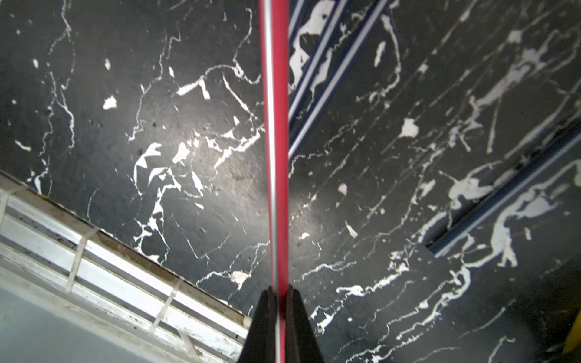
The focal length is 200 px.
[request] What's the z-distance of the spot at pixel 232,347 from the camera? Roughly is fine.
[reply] 19 cm
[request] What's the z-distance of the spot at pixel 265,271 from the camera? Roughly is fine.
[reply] 16 cm
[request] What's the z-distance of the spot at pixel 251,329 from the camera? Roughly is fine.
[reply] 7 cm
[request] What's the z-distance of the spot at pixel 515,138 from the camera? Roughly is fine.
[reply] 12 cm
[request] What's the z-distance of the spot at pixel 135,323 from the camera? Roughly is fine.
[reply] 18 cm
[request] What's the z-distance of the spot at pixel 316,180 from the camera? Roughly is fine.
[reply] 13 cm
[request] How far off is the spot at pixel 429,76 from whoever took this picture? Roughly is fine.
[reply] 11 cm
